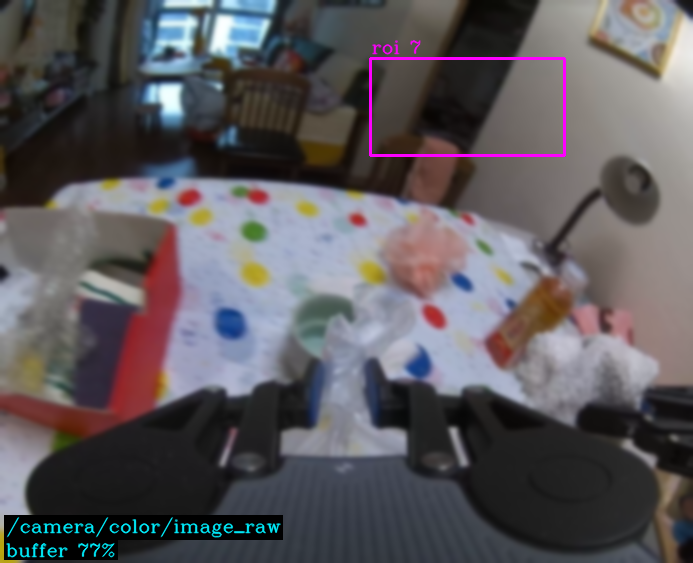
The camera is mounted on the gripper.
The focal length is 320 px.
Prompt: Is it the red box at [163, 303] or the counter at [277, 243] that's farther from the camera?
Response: the counter

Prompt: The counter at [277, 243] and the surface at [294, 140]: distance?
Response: around 130.1 cm

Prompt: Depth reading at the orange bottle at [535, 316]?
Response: around 37.7 cm

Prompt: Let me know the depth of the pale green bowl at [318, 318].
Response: around 35.3 cm

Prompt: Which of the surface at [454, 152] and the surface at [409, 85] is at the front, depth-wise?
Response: the surface at [454, 152]

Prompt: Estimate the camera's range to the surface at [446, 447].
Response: around 6.4 cm

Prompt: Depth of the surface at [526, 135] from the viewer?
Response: around 91.7 cm

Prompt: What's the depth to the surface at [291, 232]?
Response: around 51.4 cm

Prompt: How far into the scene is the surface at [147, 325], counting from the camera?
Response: around 24.2 cm

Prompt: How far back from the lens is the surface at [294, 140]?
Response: around 156.7 cm

